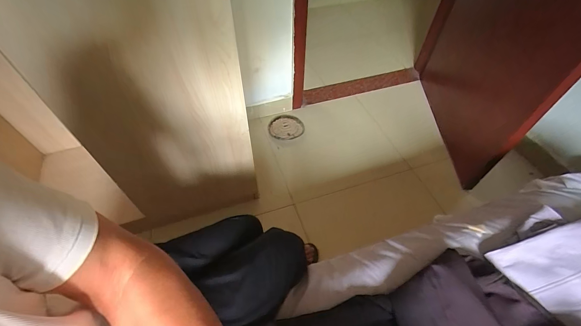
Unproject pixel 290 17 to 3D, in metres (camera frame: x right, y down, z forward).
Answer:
(-0.001, -0.506, 0.965)

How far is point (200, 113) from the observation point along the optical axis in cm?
75.0

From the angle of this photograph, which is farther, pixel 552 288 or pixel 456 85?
pixel 456 85

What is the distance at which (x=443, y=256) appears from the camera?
1.929 feet

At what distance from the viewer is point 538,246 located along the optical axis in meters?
0.571

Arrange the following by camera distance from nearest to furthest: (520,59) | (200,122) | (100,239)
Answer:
(100,239)
(200,122)
(520,59)

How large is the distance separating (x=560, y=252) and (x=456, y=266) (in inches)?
8.68

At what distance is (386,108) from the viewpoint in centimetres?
157.8

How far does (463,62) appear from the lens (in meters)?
1.553

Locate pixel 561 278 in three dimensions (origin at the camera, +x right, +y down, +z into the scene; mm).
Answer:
(519, 223, 533)

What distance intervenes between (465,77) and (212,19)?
63.89 inches

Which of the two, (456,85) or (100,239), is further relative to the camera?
(456,85)

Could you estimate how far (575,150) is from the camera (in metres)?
1.303

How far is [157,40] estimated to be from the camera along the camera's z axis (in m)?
0.531

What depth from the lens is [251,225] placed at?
2.123ft

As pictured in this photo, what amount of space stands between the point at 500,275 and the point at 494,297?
0.143ft

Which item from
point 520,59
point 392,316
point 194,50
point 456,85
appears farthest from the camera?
point 456,85

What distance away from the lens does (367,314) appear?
1.666 ft

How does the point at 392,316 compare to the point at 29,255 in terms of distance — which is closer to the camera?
the point at 29,255

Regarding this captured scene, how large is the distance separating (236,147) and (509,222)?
74.2 cm

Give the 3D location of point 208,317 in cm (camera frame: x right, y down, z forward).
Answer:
(-7.9, 14.9, 26.8)

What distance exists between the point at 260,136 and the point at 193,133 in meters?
0.587

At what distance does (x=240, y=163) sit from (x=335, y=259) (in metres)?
0.474
